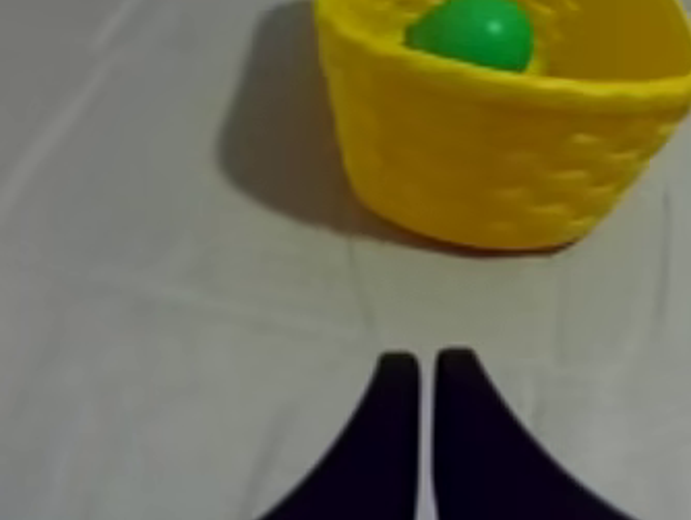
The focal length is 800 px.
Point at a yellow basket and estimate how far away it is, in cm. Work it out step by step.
Location: (493, 156)
Edge pixels: (318, 21), (679, 121)
Apparent size = sqrt((679 - 318)**2 + (121 - 21)**2) = 375 px
Real size ~ 16.8 cm
Depth = focal length * real size / apparent size = 800 * 16.8 / 375 = 35.8 cm
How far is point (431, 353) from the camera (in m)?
0.36
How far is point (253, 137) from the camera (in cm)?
44.7
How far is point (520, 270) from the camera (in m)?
0.41
